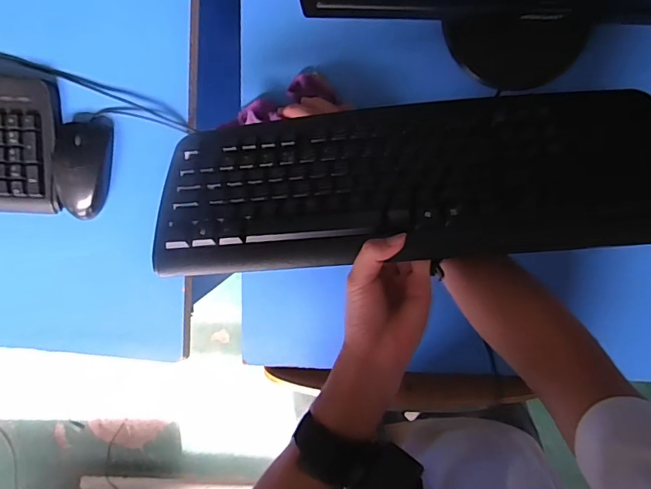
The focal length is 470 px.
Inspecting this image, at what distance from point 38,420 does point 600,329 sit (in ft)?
5.405

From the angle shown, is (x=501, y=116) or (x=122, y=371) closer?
(x=501, y=116)

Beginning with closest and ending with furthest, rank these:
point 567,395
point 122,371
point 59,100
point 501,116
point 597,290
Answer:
point 567,395 < point 501,116 < point 59,100 < point 597,290 < point 122,371

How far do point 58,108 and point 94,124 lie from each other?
0.166ft

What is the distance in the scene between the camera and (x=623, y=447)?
0.280 m

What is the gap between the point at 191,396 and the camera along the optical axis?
151.1cm

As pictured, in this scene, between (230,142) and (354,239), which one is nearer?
(354,239)

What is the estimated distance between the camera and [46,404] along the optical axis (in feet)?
5.117

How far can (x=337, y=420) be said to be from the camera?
0.371 metres

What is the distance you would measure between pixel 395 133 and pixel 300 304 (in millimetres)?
255

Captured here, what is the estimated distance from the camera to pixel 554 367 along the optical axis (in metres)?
0.358

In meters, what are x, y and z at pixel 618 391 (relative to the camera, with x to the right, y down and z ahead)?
(0.217, 0.109, 0.338)

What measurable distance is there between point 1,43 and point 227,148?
1.161 feet

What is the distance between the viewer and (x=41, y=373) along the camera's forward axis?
5.169ft

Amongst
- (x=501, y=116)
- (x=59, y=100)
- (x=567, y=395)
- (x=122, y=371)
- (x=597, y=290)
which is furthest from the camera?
(x=122, y=371)

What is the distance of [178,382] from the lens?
1509 mm

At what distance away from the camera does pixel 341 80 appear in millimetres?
546

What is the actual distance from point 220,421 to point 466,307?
1.289 metres

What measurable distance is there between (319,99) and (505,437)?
0.468 meters

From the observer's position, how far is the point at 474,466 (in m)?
0.497

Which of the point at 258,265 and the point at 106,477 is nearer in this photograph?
the point at 258,265

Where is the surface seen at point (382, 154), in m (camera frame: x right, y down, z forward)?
(0.052, -0.081, 0.418)

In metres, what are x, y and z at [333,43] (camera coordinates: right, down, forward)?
(0.010, -0.240, 0.560)
